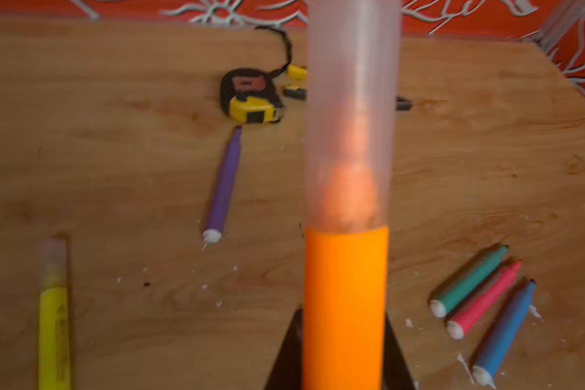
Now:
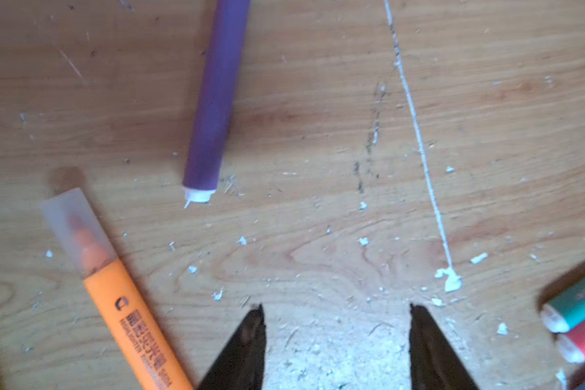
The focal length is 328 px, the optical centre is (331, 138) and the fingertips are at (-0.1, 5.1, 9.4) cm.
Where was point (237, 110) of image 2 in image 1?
[233, 199]
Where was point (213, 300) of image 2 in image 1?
[216, 307]
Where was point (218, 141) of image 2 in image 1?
[225, 209]
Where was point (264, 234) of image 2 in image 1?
[248, 264]
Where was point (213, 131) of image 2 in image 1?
[223, 203]
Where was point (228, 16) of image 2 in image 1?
[230, 155]
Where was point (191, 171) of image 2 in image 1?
[211, 222]
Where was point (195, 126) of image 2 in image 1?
[212, 203]
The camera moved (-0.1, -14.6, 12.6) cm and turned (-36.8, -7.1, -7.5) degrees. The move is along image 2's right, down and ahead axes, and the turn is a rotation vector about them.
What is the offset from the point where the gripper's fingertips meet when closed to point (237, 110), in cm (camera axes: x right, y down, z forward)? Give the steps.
In image 1: (233, 199)
Lens distortion: small, but non-square pixels can throw off triangulation
Depth ≈ 16.9 cm
Right of the camera = (x - centre x) · depth / focal length = (237 - 331) · 16.9 / 328 = -4.8 cm
Down from the camera = (y - centre y) · depth / focal length = (110 - 138) · 16.9 / 328 = -1.4 cm
Offset = (right, down, depth) - fingertips = (-4.8, -1.4, 16.9) - (-0.1, 5.1, 9.4) = (-4.7, -6.5, 7.5) cm
Between the fingers? no
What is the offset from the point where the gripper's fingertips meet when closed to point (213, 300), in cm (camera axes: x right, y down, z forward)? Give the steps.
In image 1: (216, 307)
Lens distortion: small
Without the rotation = (216, 307) rotated by (36.8, 7.1, 7.5) degrees = (264, 70)
Disparity in y = 70 - 300 = -230 px
Pixels from centre = 70 - 138 = -68 px
Depth = (focal length · move down - pixels from centre · move ahead) / disparity = (328 · (-14.6) - (-68) · 12.6) / (-230) = (-4788.8 - (-856.8)) / (-230) = -3932 / (-230) = 17.1 cm
Right of the camera ≈ -6.2 cm
Down from the camera ≈ 7.9 cm
Offset = (right, down, depth) - fingertips = (-6.2, 7.9, 17.1) - (-0.1, 5.1, 9.4) = (-6.1, 2.8, 7.7) cm
Between the fingers? no
